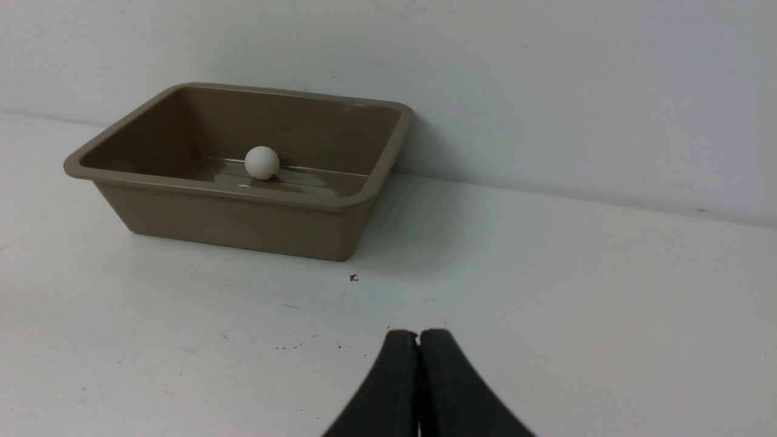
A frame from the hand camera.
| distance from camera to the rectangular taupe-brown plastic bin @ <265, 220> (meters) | 0.514 |
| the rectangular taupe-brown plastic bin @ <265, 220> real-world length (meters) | 0.309 |
